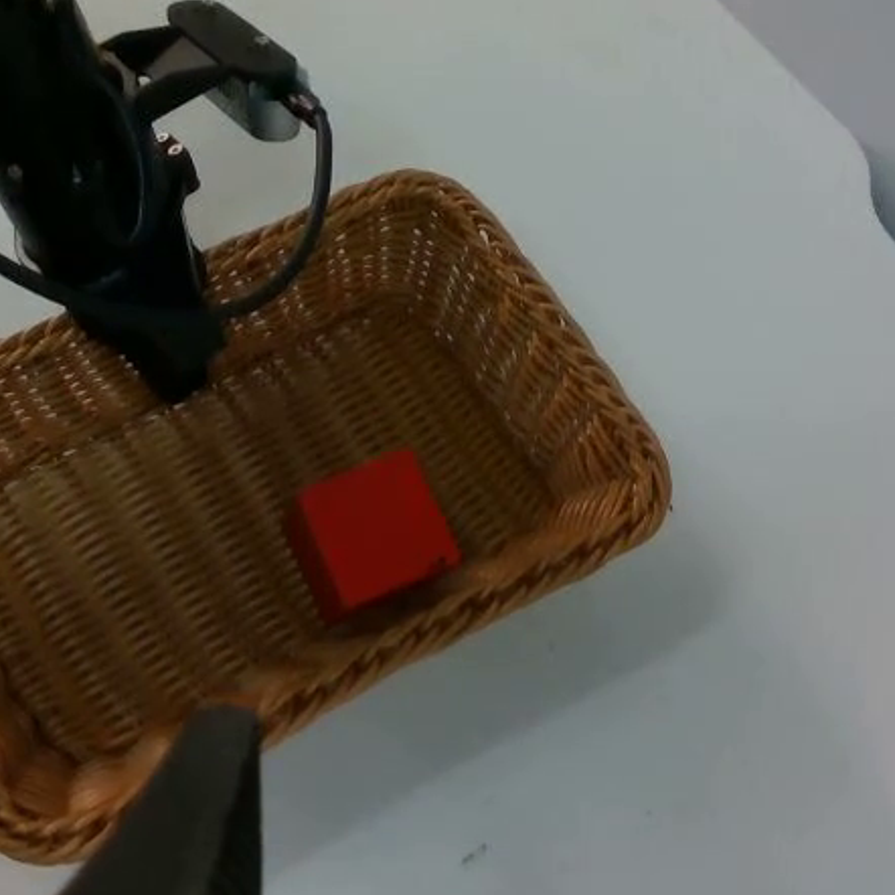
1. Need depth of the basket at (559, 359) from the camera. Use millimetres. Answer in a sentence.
The estimated depth of the basket at (559, 359) from the camera is 515mm.
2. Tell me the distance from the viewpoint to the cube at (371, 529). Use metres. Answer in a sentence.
Measured from the camera, the cube at (371, 529) is 0.469m away.
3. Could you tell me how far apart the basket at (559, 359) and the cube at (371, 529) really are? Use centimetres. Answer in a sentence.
The 3D distance between the basket at (559, 359) and the cube at (371, 529) comes to 11.5cm.
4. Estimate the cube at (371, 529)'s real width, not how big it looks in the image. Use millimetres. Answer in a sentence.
Width-wise, the cube at (371, 529) comes in at 59mm.
